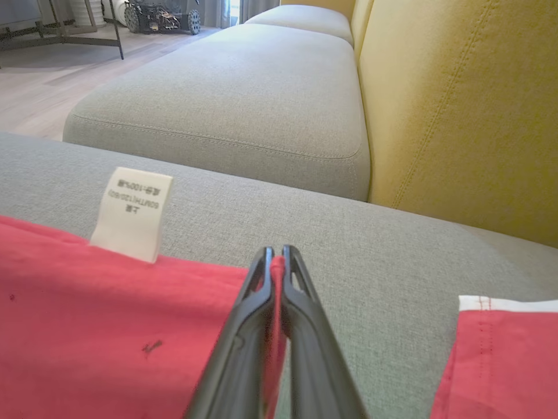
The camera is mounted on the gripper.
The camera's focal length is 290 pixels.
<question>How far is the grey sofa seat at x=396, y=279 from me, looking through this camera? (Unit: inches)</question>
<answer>8.3 in</answer>
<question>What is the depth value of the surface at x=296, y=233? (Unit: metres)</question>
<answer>0.241 m</answer>
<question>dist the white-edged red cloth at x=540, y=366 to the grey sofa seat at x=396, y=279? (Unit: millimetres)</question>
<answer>93 mm</answer>
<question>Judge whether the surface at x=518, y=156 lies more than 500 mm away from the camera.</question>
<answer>no</answer>
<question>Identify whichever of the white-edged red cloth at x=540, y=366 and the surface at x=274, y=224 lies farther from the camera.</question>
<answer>the surface at x=274, y=224</answer>
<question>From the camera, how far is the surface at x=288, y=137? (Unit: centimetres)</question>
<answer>47.4 cm</answer>
